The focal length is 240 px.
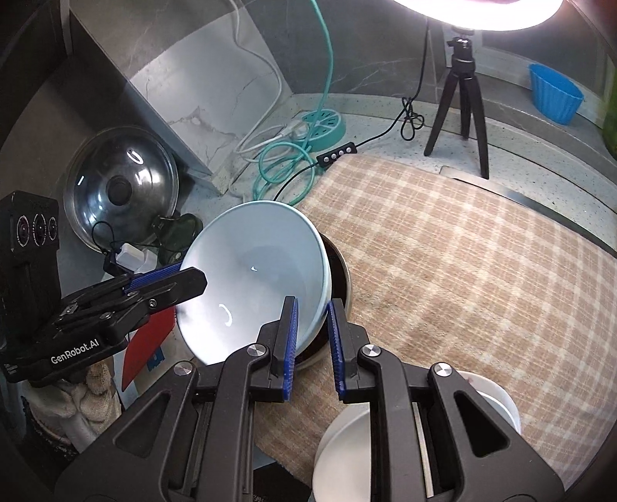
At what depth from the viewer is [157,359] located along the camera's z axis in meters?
0.299

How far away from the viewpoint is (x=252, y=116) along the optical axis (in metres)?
0.466

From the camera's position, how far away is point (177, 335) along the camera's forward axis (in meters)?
0.305

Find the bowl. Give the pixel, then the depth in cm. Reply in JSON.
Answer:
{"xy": [254, 278], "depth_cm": 16.5}

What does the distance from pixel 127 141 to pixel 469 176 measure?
0.683 m

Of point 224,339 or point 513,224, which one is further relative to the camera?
point 513,224

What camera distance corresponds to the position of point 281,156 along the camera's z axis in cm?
43.8

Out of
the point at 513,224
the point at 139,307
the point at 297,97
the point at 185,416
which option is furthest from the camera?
the point at 297,97

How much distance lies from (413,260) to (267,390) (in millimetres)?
223

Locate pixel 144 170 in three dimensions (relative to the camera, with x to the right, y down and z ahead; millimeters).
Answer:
(-388, -173, 441)

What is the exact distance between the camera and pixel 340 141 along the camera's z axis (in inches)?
16.91

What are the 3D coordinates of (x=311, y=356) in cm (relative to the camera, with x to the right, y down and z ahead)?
(0.1, 8.8, 17.3)

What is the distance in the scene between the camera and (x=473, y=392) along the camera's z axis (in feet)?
0.167

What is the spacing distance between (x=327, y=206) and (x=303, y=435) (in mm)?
289

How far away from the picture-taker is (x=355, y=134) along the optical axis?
16.76 inches

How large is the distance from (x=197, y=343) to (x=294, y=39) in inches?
21.05

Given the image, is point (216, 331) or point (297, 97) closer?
point (216, 331)

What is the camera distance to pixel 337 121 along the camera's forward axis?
1.377 feet

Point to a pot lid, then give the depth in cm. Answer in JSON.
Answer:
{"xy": [119, 189], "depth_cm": 37.2}
